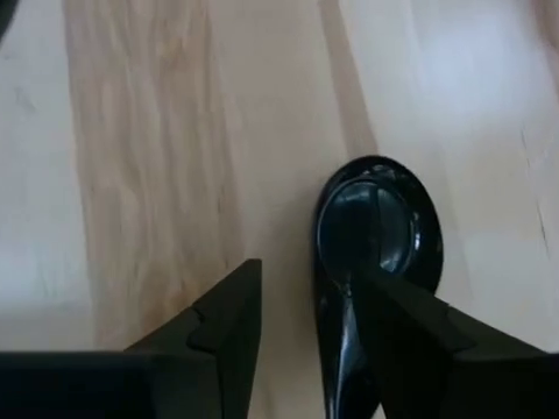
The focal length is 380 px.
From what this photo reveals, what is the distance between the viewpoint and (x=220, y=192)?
0.403 ft

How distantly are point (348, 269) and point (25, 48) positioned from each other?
11.8 cm

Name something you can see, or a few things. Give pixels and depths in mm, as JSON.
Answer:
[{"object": "glossy black teardrop plate", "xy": [383, 227], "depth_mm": 123}]

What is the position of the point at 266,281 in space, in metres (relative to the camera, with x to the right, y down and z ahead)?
(-0.004, 0.023, 0.123)

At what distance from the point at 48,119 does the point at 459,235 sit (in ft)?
0.492

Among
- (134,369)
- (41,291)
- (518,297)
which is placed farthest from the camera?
(518,297)

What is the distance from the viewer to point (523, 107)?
0.569ft

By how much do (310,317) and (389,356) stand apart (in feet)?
0.154

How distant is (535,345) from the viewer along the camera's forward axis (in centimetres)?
15.3

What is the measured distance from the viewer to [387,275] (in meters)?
0.094

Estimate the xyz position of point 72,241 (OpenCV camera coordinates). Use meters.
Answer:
(-0.059, 0.009, 0.107)

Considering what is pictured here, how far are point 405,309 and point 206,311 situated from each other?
3.9 cm

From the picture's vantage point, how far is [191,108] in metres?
0.124

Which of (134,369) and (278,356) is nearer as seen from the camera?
(134,369)

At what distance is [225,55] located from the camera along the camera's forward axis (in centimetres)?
13.1

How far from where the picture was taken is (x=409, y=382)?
0.236 ft

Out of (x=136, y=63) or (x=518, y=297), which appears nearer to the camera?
(x=136, y=63)

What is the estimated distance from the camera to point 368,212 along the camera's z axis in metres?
0.123
